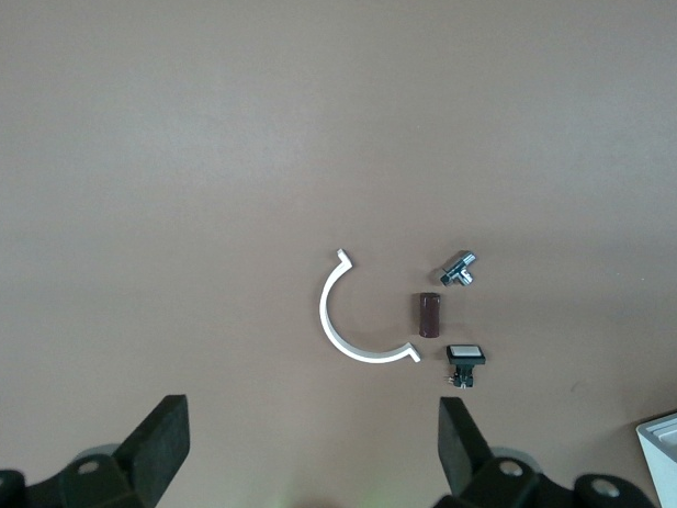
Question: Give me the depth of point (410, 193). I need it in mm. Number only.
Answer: 603

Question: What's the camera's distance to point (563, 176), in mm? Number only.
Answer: 587

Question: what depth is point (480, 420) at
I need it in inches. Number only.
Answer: 25.8

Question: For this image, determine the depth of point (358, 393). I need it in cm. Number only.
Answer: 65.9

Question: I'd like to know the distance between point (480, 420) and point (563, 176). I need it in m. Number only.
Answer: 0.386

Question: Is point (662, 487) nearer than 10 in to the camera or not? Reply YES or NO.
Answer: NO

